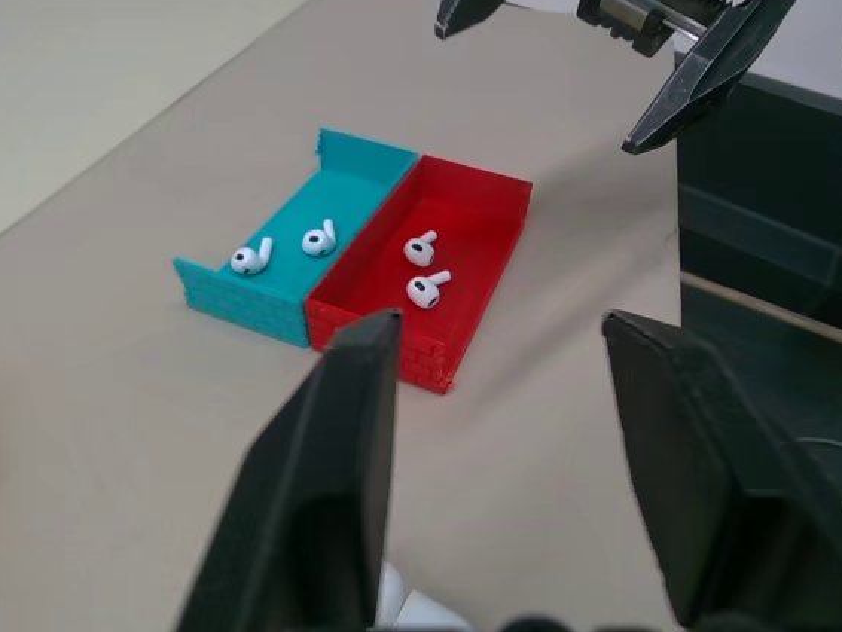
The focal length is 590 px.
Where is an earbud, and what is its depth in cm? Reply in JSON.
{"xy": [246, 260], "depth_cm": 30.8}
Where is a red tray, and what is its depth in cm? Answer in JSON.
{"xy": [473, 208], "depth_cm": 36.7}
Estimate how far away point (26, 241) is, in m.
0.325
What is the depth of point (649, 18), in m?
0.214
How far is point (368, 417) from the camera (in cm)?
6.9
